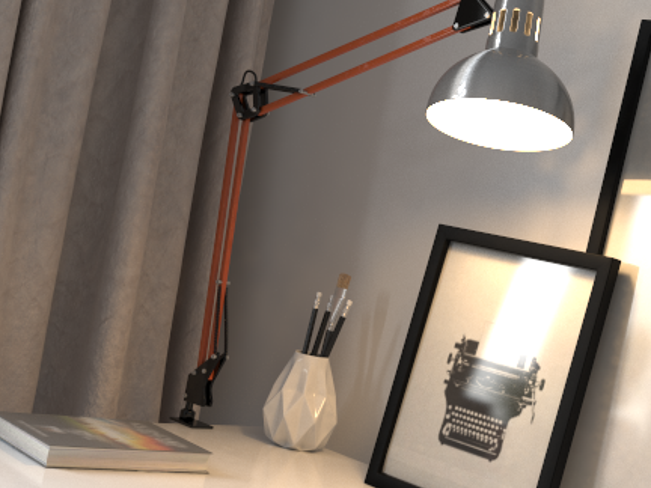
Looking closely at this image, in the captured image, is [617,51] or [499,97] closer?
[499,97]

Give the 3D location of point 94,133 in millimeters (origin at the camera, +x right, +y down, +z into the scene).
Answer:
(-329, -158, 1901)

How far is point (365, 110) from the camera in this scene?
1926 millimetres

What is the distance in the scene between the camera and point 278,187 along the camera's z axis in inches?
80.2

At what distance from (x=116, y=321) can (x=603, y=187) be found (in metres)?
0.69

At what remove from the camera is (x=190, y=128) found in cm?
193

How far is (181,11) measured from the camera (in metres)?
1.85

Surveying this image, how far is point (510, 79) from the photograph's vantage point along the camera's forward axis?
4.63 feet

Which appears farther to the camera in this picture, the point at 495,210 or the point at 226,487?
the point at 495,210

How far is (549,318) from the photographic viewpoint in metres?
1.55

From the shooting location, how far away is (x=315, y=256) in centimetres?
196

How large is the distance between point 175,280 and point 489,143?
0.58 meters

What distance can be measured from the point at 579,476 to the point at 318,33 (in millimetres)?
823

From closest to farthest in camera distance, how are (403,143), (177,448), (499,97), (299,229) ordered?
1. (499,97)
2. (177,448)
3. (403,143)
4. (299,229)

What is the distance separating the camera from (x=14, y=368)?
1.78 meters

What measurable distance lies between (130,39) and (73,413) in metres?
0.53

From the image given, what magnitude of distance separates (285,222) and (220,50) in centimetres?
28

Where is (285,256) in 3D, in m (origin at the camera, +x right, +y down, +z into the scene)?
(-0.06, 0.02, 2.01)

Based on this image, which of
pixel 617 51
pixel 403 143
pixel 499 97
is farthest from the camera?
pixel 403 143

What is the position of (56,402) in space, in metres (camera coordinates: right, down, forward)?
(-0.38, 0.22, 1.89)

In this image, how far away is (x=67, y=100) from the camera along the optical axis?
179 cm

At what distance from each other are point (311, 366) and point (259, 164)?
0.41m

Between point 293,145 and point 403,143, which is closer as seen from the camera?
point 403,143
